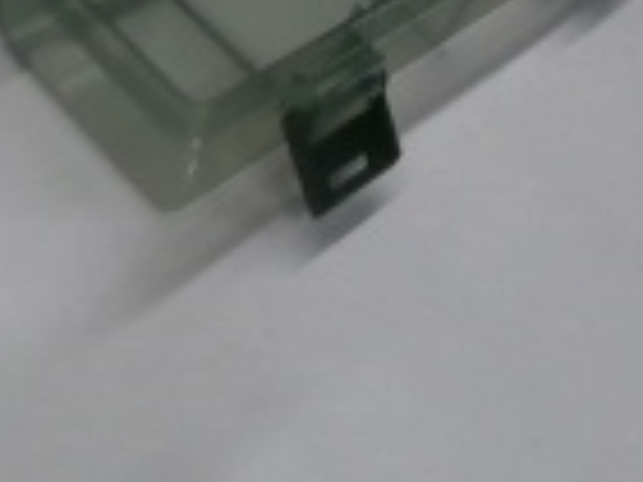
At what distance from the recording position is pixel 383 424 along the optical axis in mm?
206

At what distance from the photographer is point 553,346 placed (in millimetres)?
229

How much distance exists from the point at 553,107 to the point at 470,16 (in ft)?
0.105

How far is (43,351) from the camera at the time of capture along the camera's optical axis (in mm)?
193

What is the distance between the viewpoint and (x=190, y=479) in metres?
0.188

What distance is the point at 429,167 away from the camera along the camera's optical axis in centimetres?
24.5

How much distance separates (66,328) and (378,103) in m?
0.083

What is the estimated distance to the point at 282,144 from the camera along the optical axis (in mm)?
231

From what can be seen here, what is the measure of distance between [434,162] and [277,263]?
0.051 m

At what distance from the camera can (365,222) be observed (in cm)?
23.1

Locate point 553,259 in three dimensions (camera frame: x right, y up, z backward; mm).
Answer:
(52, -4, -241)

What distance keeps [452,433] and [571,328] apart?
0.041 metres

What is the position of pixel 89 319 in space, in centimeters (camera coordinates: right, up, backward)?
(-4.7, -1.6, -19.9)

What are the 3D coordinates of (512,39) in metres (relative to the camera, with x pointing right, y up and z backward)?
(0.049, 0.054, -0.278)

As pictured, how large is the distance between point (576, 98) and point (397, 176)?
0.061 meters

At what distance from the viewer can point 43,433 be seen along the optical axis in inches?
7.24

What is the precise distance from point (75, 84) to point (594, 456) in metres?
0.133

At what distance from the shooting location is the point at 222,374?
20.2 cm

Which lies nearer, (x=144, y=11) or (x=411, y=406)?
(x=411, y=406)
